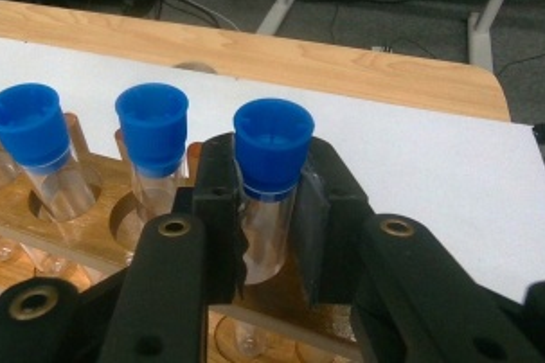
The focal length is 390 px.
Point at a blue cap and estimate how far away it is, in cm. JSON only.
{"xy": [151, 105], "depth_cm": 8.0}
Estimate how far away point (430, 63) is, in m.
0.34
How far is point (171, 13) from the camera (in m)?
1.70
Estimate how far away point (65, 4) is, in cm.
146.8
